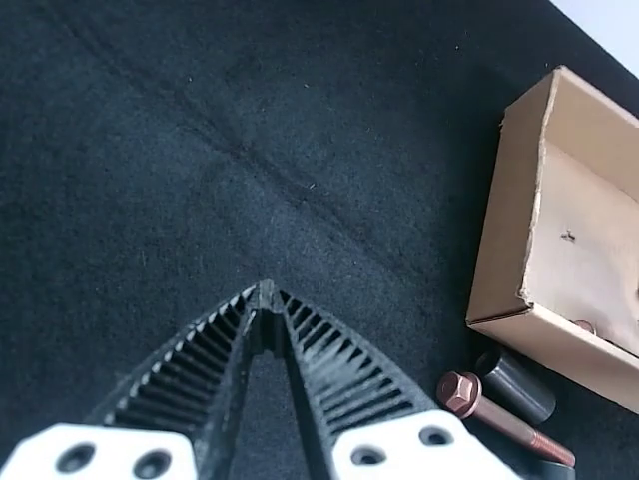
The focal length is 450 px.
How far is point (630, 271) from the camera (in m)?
0.272
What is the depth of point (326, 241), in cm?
20.2
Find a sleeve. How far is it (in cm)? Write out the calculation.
Location: (514, 384)
Endpoints: (501, 403), (528, 371)
Size in pixels = sqrt((528 - 501)**2 + (403 - 371)**2) = 42 px
Physical size ~ 1.9 cm
Distance from the camera = focal length * physical size / size in pixels = 450 * 1.9 / 42 = 20.4 cm
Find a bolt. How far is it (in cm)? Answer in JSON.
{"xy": [499, 414], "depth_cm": 18.8}
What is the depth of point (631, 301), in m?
0.262
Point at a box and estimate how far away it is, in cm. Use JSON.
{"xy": [504, 230], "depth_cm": 22.1}
